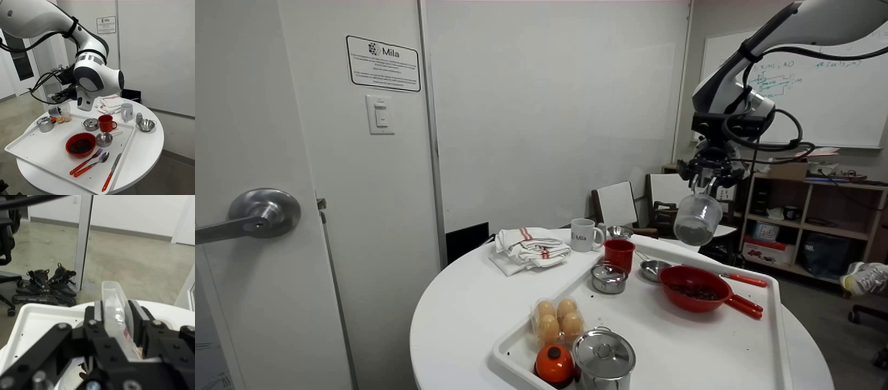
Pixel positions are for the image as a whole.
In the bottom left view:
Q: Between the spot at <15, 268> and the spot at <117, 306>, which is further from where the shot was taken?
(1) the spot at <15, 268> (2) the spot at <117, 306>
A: (1) the spot at <15, 268>
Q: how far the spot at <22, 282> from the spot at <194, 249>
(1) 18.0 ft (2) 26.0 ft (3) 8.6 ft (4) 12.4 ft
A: (3) 8.6 ft
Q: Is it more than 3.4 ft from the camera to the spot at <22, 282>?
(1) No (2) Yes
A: (2) Yes
